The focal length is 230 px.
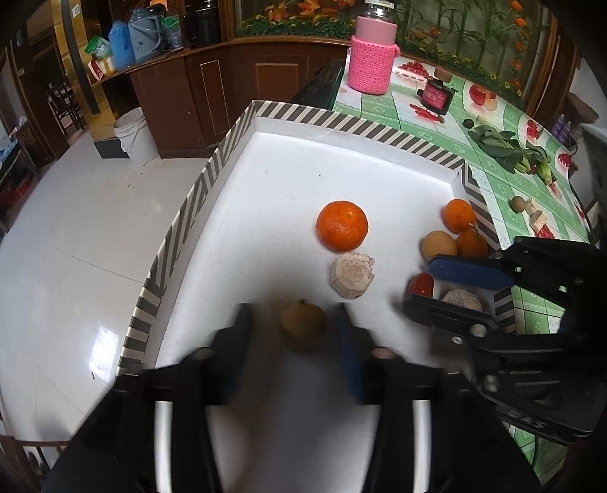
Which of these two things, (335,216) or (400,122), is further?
(400,122)

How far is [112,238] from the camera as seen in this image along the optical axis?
40.77 inches

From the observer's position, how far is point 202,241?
0.15 meters

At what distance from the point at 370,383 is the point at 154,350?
10.8cm

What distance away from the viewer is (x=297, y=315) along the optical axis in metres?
0.11

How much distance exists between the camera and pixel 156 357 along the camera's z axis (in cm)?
10.4

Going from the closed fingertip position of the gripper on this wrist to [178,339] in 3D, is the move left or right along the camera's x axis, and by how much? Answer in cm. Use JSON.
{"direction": "left", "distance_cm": 6.4}

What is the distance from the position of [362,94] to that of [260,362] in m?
0.41

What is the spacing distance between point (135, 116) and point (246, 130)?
5.545 feet

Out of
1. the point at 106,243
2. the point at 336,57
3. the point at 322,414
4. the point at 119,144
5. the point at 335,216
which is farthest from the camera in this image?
the point at 119,144

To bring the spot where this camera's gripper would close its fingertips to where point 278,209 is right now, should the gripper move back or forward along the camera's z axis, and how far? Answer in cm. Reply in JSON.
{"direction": "forward", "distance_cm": 3.6}

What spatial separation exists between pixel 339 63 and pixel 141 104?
4.193ft

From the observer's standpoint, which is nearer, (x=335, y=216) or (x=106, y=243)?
(x=335, y=216)

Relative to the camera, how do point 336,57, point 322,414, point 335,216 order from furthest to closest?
point 336,57
point 335,216
point 322,414

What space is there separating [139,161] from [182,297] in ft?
5.78

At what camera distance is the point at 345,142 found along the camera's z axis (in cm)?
20.1

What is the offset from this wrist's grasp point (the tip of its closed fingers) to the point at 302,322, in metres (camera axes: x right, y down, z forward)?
(0.005, -0.001, -0.026)

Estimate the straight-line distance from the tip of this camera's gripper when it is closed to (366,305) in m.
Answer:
0.05

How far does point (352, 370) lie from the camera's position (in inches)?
2.84

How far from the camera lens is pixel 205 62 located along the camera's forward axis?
0.85 metres

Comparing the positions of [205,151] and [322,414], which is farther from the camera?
[205,151]

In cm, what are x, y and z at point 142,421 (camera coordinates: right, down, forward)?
(-4.2, 4.8, 4.1)

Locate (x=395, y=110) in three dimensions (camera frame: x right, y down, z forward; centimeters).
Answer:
(16.2, -21.9, 29.8)

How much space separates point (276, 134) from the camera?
0.21 metres

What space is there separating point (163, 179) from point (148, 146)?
1.172 ft

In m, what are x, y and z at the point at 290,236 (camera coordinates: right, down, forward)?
(-0.001, -0.008, 0.156)

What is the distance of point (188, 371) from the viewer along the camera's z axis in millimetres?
66
